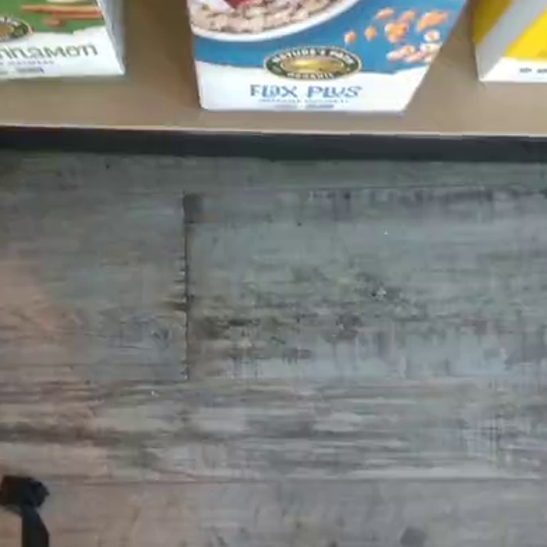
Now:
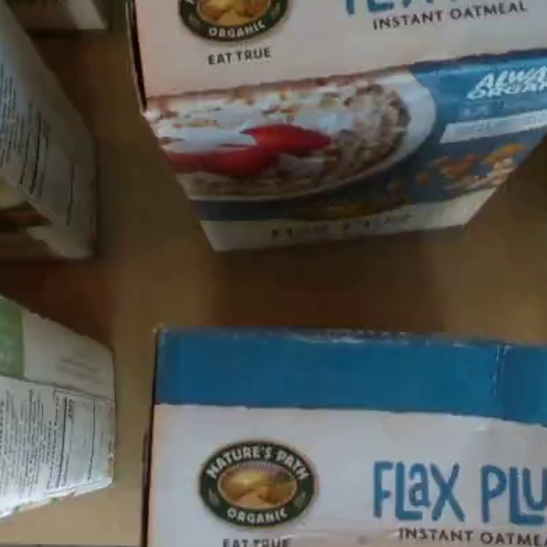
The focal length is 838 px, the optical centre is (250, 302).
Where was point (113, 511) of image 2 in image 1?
[126, 101]
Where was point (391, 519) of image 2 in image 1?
out of view
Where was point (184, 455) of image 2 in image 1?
out of view
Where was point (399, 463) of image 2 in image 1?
out of view
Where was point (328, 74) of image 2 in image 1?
out of view
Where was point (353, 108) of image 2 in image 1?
out of view
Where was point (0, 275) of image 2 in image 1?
out of view
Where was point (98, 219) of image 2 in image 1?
out of view
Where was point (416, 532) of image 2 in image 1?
out of view
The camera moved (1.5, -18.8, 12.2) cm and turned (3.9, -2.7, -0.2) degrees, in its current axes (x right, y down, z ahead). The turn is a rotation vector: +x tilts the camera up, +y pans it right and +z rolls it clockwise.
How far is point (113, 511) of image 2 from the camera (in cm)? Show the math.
Match in image 1: (126, 101)
Lens distortion: small
With the camera's turn undone = (126, 101) rotated by (-3.9, 2.7, 0.2) degrees = (168, 161)
Disparity in y = 161 − 511 = -350 px
Pixels from centre = 161 − 302 = -141 px
Depth = (focal length × move down − pixels from centre × move ahead) / disparity = (838 × (-18.8) − (-141) × 12.2) / (-350) = (-15754.4 − (-1720.2)) / (-350) = -14034.2 / (-350) = 40.1 cm
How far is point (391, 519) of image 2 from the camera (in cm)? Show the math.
Match in image 1: out of view, so can't triangulate
Depth by eye ≈ 20.8 cm
